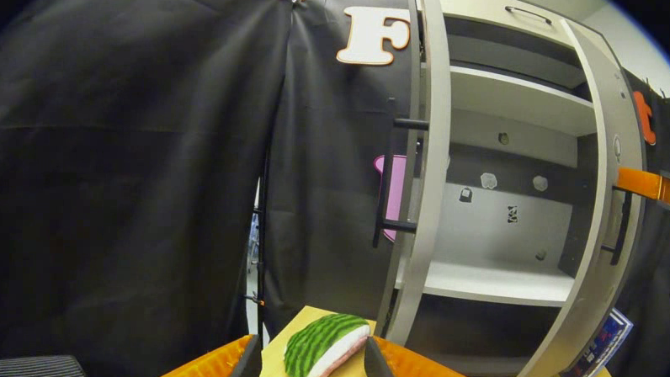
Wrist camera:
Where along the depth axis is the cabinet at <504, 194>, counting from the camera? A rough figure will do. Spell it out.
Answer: twenty-four inches
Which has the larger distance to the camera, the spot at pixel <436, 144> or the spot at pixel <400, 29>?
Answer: the spot at pixel <400, 29>
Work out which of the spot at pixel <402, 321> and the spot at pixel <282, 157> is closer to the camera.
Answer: the spot at pixel <402, 321>
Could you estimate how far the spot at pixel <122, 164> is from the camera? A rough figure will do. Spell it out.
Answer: fifteen inches
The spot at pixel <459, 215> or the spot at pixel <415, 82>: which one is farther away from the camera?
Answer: the spot at pixel <459, 215>
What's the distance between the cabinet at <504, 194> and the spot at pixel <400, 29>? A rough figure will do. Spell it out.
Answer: twenty-six inches
